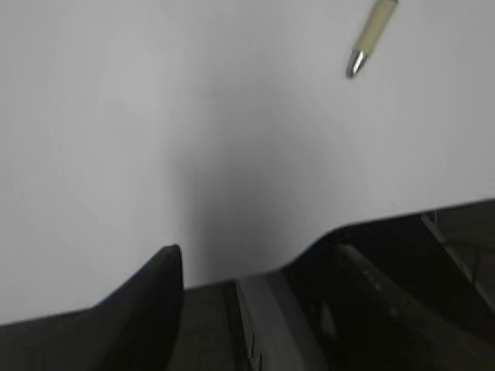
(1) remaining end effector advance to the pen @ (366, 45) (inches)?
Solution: 5.6 in.
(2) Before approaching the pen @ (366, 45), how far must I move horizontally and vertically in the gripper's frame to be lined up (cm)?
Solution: 6.8 cm right, 6.4 cm up.
